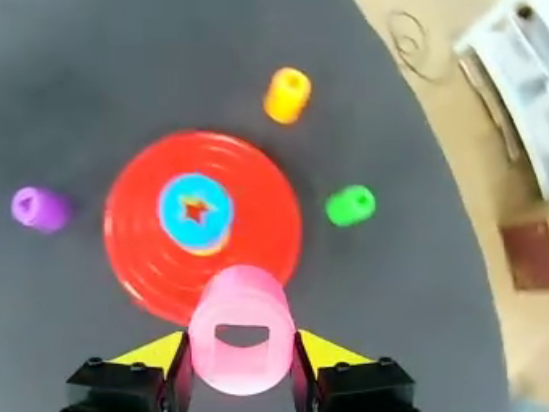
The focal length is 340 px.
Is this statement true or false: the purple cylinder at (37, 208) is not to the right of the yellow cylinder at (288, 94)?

true

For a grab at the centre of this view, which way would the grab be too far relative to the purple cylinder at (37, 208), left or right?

right

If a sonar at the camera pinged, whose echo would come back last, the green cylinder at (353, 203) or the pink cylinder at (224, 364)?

the green cylinder

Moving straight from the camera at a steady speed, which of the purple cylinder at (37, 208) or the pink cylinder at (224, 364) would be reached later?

the purple cylinder

